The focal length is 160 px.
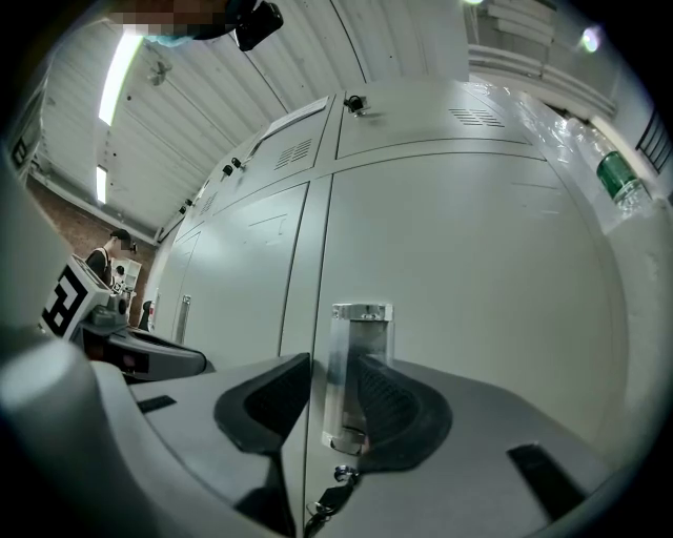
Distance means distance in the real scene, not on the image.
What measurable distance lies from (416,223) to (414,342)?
0.270 ft

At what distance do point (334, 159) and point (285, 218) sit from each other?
98mm

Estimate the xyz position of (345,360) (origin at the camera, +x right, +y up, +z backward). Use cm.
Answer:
(0.6, -6.2, -10.4)

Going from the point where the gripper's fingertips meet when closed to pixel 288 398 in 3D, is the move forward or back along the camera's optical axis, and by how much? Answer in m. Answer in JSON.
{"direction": "back", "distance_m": 0.034}

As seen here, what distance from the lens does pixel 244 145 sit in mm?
406

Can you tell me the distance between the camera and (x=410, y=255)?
4.03 inches

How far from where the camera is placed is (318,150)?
19.6 centimetres

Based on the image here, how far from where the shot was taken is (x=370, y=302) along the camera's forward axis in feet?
0.34

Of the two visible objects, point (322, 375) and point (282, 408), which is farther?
point (322, 375)

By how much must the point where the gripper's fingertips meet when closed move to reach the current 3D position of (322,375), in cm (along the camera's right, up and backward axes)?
(-0.4, -2.3, 0.0)

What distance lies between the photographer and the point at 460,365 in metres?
0.07

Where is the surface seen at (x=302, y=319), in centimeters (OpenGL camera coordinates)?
(-2.6, -3.5, -11.7)

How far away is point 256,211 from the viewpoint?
0.20 meters

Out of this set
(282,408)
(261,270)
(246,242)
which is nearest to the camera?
(282,408)

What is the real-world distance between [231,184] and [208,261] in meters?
0.20

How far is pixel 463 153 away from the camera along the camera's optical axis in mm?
109

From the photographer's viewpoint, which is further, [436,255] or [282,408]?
[436,255]

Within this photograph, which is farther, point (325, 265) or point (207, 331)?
point (207, 331)

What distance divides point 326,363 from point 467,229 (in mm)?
140

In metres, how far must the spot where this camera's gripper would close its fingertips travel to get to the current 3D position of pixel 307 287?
0.05

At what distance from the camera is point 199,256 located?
23.2cm

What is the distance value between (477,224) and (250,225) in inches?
9.38

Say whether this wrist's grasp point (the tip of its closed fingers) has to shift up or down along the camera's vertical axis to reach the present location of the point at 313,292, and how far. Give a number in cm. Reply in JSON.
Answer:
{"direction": "up", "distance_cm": 3.8}

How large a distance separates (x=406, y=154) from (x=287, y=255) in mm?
159

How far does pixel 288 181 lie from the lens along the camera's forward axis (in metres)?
0.19

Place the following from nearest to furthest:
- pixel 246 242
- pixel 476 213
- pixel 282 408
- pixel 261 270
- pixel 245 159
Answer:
pixel 282 408, pixel 476 213, pixel 261 270, pixel 246 242, pixel 245 159

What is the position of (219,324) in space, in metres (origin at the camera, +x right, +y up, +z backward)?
(-0.135, -0.058, -0.154)
